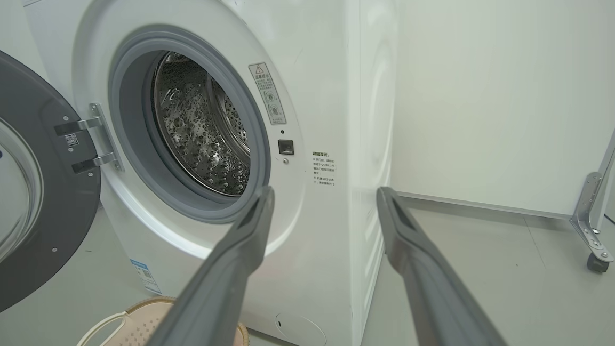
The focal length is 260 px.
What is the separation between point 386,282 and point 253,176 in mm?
502

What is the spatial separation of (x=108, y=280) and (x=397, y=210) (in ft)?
3.124

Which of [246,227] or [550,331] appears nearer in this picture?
[246,227]

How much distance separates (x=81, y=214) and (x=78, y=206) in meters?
0.017

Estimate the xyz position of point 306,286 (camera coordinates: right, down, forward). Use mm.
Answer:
(-2, 187, 434)

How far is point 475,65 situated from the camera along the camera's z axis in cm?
68.5

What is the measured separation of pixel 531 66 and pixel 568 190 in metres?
0.392

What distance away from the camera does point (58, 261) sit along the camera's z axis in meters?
0.455

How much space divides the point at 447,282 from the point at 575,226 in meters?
1.045

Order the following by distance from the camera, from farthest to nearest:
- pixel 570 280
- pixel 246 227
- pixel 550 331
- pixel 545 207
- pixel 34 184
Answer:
pixel 545 207 → pixel 570 280 → pixel 550 331 → pixel 34 184 → pixel 246 227

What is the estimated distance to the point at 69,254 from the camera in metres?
0.469

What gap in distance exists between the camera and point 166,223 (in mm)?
542

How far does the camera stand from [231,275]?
6.7 centimetres

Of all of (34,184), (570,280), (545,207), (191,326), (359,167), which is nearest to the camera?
(191,326)

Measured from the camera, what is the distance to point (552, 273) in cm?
66.3

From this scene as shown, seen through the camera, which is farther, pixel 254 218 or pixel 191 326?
pixel 254 218

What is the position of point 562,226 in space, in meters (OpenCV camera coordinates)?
(0.844, 0.179, 0.817)

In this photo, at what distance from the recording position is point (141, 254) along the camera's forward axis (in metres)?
0.603

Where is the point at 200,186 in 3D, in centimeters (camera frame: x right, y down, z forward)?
(-22.7, 3.0, 56.0)

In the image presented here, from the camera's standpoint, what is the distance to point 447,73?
0.721m

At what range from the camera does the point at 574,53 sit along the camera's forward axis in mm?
583

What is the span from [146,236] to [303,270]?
36.2 cm

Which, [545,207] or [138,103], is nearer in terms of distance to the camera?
[138,103]
